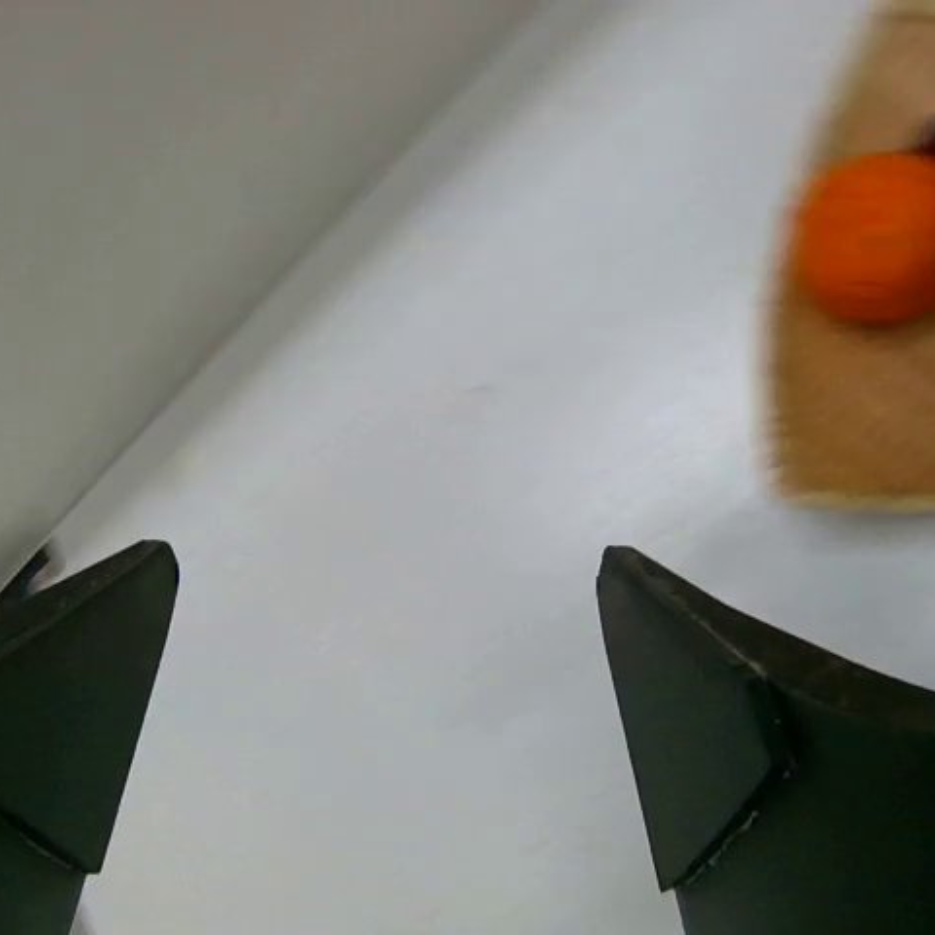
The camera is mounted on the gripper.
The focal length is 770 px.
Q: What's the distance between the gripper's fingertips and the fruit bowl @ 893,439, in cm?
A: about 26.8 cm
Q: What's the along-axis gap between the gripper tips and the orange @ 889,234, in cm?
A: about 17.5 cm
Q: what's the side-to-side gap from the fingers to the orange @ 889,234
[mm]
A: 188 mm right
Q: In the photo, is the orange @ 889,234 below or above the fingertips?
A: above
